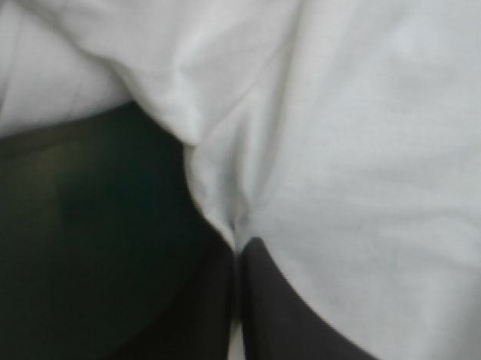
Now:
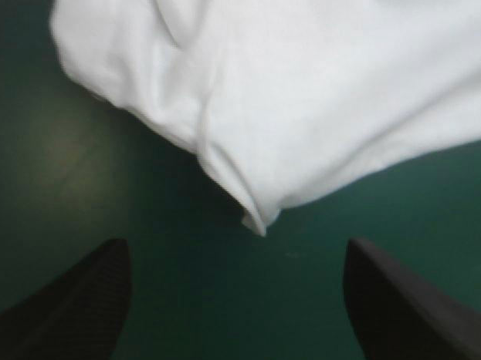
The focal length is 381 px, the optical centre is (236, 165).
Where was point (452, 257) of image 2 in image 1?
out of view
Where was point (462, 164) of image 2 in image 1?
out of view
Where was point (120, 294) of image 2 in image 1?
on the gripper
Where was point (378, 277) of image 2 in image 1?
on the gripper
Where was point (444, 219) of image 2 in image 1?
out of view
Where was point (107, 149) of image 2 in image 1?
out of view
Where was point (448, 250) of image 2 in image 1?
out of view
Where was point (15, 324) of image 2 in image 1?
on the gripper
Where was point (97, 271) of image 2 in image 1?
on the gripper
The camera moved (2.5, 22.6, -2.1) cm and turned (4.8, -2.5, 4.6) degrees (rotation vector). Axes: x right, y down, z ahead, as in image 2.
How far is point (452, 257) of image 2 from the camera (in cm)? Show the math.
Match in image 1: out of view, so can't triangulate
Depth by eye ≈ 19.0 cm
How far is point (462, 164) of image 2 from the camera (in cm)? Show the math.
Match in image 1: out of view, so can't triangulate
Depth by eye ≈ 18.0 cm
